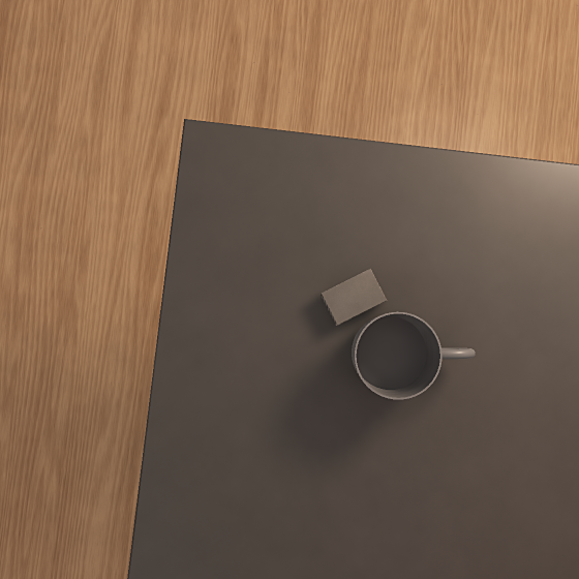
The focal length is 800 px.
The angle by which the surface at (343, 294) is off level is 0°.
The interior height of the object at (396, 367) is 6.7 cm.
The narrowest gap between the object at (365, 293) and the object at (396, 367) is 1.1 cm.
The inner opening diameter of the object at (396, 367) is 8.4 cm.
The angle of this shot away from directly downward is 2°.
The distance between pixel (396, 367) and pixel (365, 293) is 8.9 cm.
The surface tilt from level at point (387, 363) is 0°.
